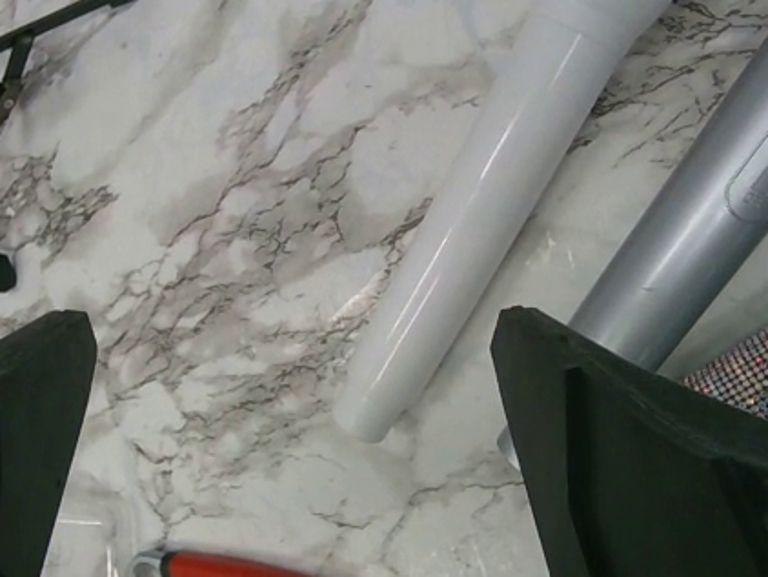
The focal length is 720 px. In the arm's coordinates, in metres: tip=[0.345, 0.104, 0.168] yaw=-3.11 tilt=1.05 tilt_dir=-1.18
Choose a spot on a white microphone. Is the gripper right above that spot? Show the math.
White microphone: pixel (535, 139)
Spot straight below the gripper: (510, 306)
Error right in the picture: about 0.021 m
Error up in the picture: about 0.057 m
Picture right, in the arm's axes = (cos(yaw), sin(yaw)) = (cos(-3.11), sin(-3.11)) = (-1.000, -0.032)
Picture up, in the arm's axes = (-sin(yaw), cos(yaw)) = (0.032, -1.000)
Move = error right * picture right + error up * picture up = 0.021 * (-1.000, -0.032) + 0.057 * (0.032, -1.000) = (-0.019, -0.058) m
Goal = tip + move = (0.345, 0.104) + (-0.019, -0.058) = (0.326, 0.046) m
Distance to move = sqrt((-0.019)^2 + (-0.058)^2) = 0.061 m
Lined up (within 0.02 m)? 0.061 >= 0.02, so no
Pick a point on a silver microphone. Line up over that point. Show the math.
Silver microphone: pixel (754, 157)
Spot straight below the gripper: (510, 306)
Error right in the picture: about 0.084 m
Error up in the picture: about 0.044 m
Picture right, in the arm's axes = (cos(yaw), sin(yaw)) = (cos(-3.11), sin(-3.11)) = (-1.000, -0.032)
Picture up, in the arm's axes = (-sin(yaw), cos(yaw)) = (0.032, -1.000)
Move = error right * picture right + error up * picture up = 0.084 * (-1.000, -0.032) + 0.044 * (0.032, -1.000) = (-0.083, -0.047) m
Goal = tip + move = (0.345, 0.104) + (-0.083, -0.047) = (0.262, 0.057) m
Distance to move = sqrt((-0.083)^2 + (-0.047)^2) = 0.095 m
Already lined up (within 0.02 m)? 0.095 >= 0.02, so no
